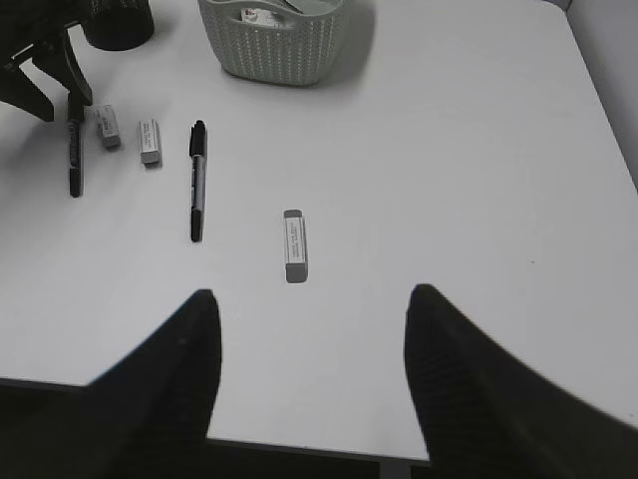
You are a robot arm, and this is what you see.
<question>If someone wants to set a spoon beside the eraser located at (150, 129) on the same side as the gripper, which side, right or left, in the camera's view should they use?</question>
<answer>Right</answer>
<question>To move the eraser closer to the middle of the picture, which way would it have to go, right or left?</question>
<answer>Right</answer>
